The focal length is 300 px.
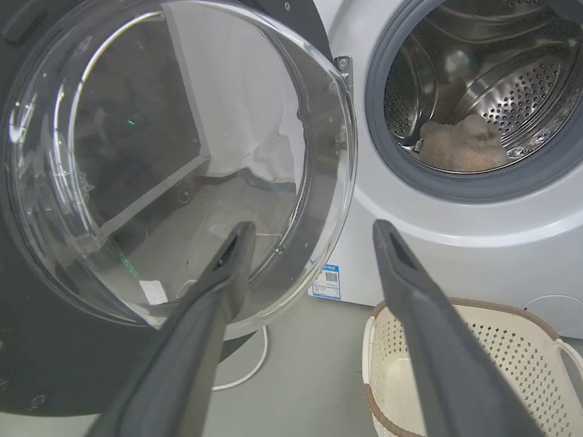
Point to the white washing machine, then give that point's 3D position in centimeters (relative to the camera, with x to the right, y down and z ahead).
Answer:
[538, 237], at (40.3, 3.1, 44.3)

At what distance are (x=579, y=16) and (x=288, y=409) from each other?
0.739 m

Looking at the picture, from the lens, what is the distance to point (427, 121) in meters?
0.757

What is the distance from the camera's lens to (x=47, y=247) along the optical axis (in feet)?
0.658

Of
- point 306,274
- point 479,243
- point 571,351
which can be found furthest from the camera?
point 479,243

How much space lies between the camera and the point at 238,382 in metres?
0.611

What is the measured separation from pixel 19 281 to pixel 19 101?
0.111 meters

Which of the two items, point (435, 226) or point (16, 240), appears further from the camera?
point (435, 226)

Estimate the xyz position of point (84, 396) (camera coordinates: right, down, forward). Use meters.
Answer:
(-0.166, 0.143, 0.247)

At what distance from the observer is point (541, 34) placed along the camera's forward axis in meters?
0.546

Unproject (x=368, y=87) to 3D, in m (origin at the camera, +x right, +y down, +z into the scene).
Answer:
(0.116, -0.196, 0.431)

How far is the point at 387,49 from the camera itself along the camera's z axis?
39.5 centimetres

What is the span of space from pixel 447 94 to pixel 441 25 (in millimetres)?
162

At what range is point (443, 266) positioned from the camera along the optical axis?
21.16 inches

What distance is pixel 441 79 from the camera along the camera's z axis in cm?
69.6

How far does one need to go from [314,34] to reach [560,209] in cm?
45.1

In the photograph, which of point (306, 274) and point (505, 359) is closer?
point (306, 274)

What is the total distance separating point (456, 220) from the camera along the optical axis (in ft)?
1.626
